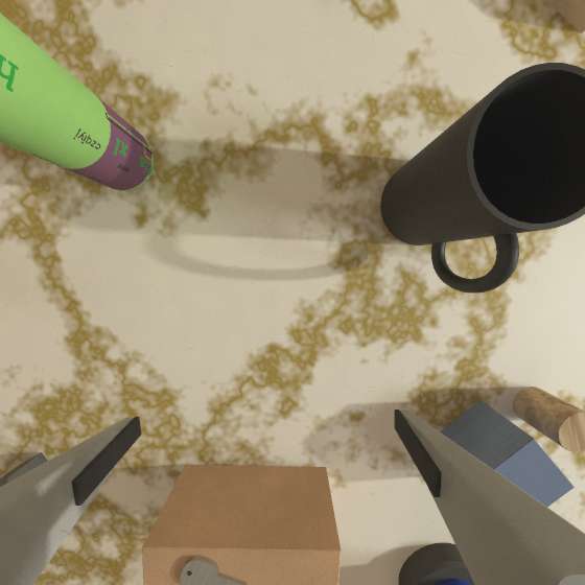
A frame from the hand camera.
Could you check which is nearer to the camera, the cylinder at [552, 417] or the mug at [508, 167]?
the mug

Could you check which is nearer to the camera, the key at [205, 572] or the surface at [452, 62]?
the key at [205, 572]

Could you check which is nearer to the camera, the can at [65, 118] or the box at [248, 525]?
the can

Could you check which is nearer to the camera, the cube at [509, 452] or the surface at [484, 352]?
the cube at [509, 452]

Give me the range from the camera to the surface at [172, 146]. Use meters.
0.226 meters

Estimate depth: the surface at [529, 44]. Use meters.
0.220 meters

